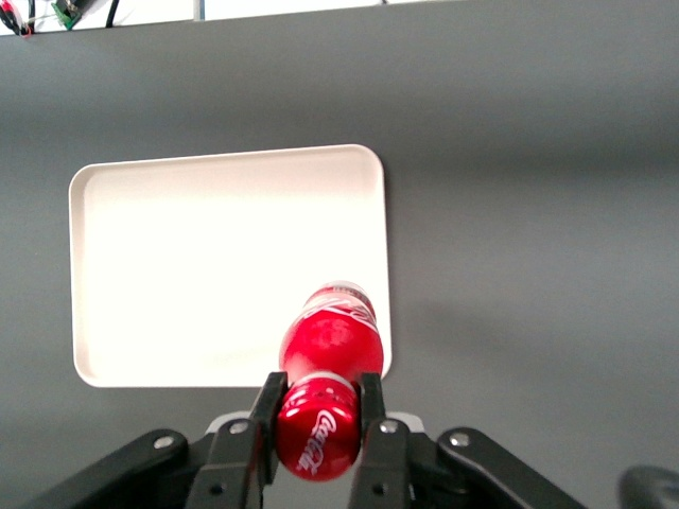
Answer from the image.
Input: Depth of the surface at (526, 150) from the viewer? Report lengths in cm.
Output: 44.1 cm
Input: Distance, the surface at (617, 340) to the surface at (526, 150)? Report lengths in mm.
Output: 225 mm
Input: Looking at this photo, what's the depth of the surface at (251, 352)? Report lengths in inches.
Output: 18.3 in
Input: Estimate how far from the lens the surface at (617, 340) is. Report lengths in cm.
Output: 42.8 cm
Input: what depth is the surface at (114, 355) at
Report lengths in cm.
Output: 48.2 cm
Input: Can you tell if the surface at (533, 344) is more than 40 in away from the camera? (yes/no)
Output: no
